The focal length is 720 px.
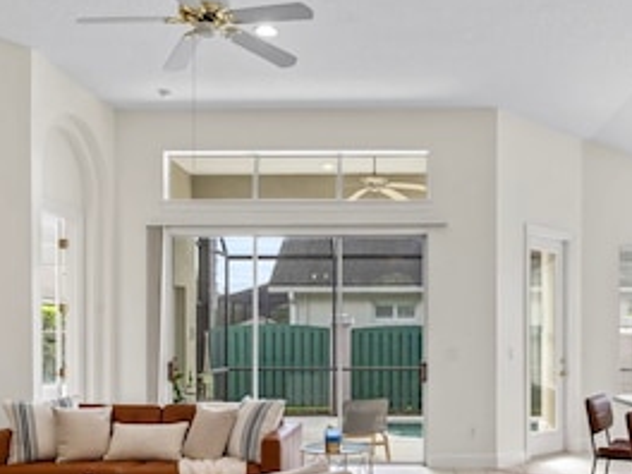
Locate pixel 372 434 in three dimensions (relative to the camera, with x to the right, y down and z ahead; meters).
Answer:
(0.46, 1.59, 5.63)

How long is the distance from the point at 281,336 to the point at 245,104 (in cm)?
306

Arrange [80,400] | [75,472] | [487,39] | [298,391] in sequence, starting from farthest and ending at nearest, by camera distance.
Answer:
1. [298,391]
2. [80,400]
3. [487,39]
4. [75,472]

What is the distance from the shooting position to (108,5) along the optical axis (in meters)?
5.24

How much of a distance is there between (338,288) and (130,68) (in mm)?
3375

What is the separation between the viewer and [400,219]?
694cm

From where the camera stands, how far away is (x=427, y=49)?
5.70 m

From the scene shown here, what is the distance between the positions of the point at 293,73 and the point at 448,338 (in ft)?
8.97

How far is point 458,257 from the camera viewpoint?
685 cm

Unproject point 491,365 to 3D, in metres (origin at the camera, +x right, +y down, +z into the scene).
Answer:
(1.68, 1.22, 6.63)

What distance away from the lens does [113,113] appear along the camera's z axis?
740 cm

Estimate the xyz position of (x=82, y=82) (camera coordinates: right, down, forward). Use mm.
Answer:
(-1946, -1261, 6699)

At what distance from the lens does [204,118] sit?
7348 millimetres

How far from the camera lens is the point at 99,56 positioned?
6080mm

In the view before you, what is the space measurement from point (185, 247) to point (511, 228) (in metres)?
3.27

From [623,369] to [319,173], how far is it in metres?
3.88

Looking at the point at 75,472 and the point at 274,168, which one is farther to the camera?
the point at 274,168

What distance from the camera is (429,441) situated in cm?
667

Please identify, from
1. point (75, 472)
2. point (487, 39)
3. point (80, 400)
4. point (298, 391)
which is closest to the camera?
point (75, 472)

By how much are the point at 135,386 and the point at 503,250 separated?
376 cm

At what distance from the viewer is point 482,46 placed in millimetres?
5617

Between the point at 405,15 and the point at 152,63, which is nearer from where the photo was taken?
the point at 405,15
